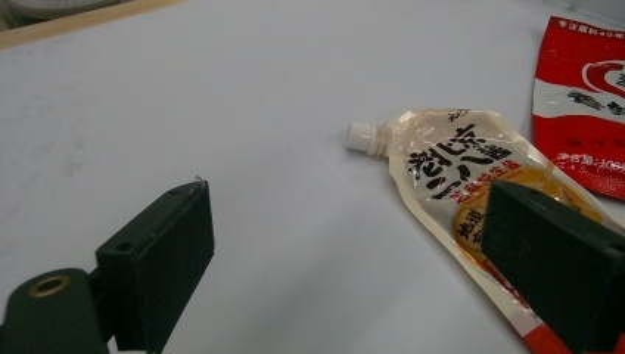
distance camera to the spot at x=28, y=219 (inches):
7
distance camera to the spot at x=196, y=152 (inches):
8
distance camera to the spot at x=519, y=182 (inches):
7
distance camera to the spot at x=16, y=232 (inches):
7
